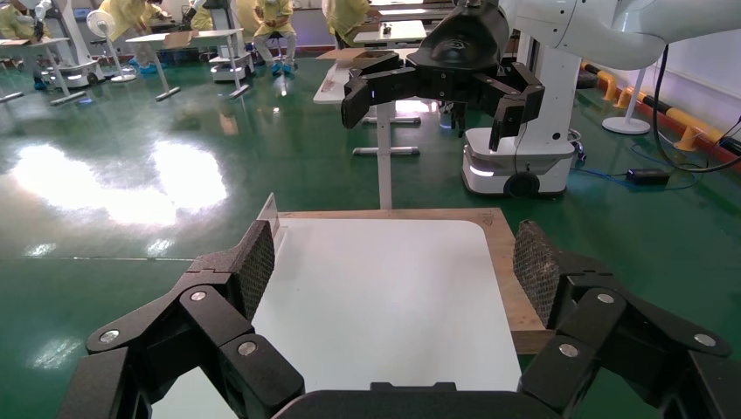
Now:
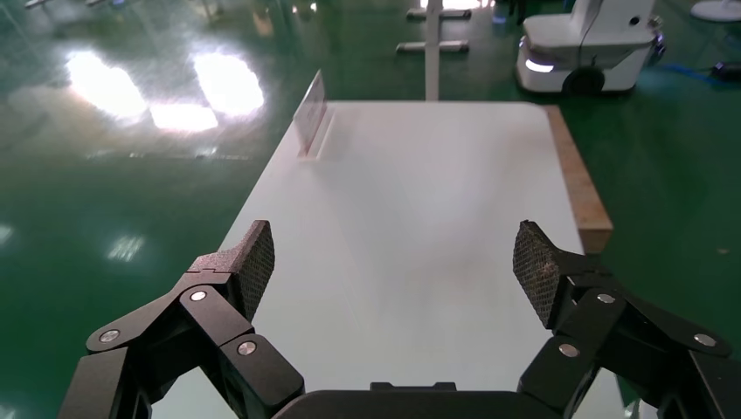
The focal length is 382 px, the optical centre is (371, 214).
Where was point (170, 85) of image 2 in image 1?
[128, 185]
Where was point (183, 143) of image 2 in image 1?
[134, 245]
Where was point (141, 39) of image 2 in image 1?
[104, 138]
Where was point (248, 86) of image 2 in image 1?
[209, 186]
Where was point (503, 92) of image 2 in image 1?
[453, 193]
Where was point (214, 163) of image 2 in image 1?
[165, 266]
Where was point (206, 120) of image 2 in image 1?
[162, 221]
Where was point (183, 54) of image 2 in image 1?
[145, 154]
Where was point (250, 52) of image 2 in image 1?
[213, 153]
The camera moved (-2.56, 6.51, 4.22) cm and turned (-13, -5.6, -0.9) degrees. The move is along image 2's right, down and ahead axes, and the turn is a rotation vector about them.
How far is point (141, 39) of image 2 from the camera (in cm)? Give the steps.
Match in image 1: (104, 138)
Lens distortion: small
With the camera's turn undone = (104, 138) rotated by (13, 5.6, 0.9) degrees = (141, 46)
Parallax in y = 46 - 39 = 7 px, too small to triangulate
Depth by eye ≈ 356.2 cm
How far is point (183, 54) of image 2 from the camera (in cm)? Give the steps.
Match in image 1: (145, 154)
Lens distortion: small
With the camera's turn undone = (145, 154) rotated by (13, 5.6, 0.9) degrees = (182, 63)
Parallax in y = 63 - 54 = 9 px, too small to triangulate
Depth by eye ≈ 329.9 cm
